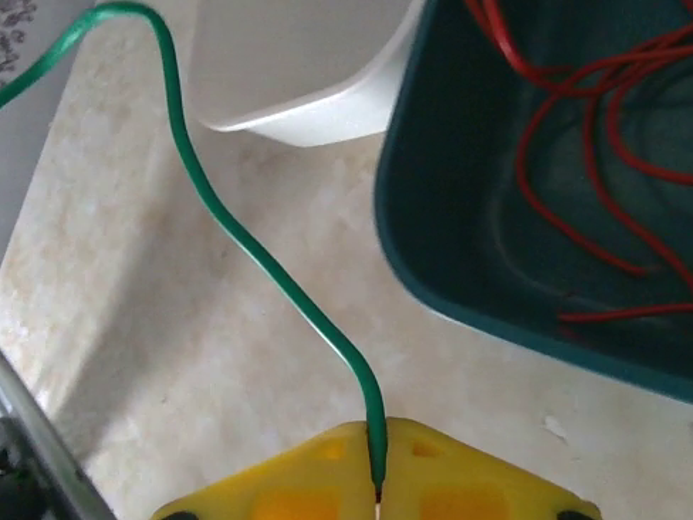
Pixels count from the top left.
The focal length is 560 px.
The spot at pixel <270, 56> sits 348 mm from the camera.
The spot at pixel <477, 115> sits 229 mm from the camera.
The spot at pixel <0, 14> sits 613 mm from the camera.
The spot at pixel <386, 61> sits 216 mm from the camera.
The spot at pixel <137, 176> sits 467 mm from the camera.
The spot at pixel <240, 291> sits 349 mm from the camera.
